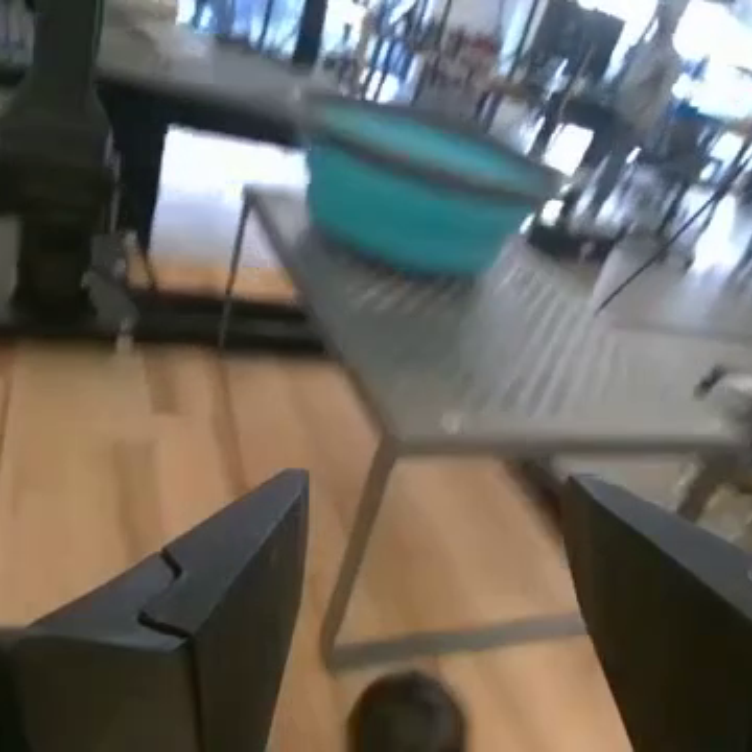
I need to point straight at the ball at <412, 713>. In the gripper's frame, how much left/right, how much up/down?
0.1 cm to the right, 18.6 cm down
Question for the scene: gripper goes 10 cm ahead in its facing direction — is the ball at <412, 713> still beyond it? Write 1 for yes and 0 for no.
1
